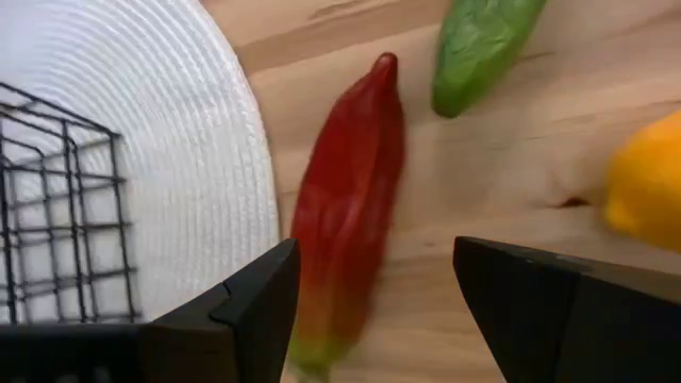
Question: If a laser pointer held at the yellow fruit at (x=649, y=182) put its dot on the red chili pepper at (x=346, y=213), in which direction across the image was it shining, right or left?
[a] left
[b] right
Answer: a

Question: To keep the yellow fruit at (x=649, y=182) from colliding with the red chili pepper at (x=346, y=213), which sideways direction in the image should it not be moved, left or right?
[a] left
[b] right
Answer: a

